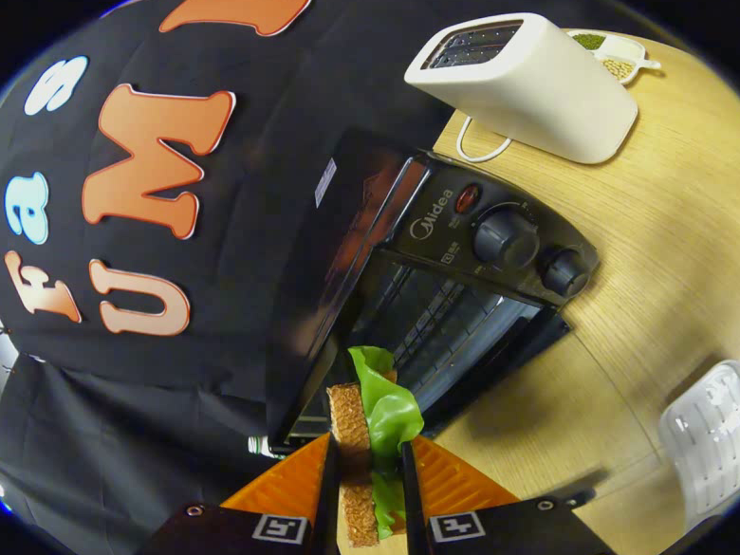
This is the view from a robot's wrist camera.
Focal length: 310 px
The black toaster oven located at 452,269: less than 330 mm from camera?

yes

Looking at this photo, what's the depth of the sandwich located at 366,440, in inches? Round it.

I'd say 5 in.

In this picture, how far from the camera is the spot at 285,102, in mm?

Maybe 467 mm.

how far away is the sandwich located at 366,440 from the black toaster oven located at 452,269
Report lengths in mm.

roughly 106 mm

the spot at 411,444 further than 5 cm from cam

yes

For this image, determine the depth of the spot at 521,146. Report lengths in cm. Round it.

Somewhere near 32 cm.

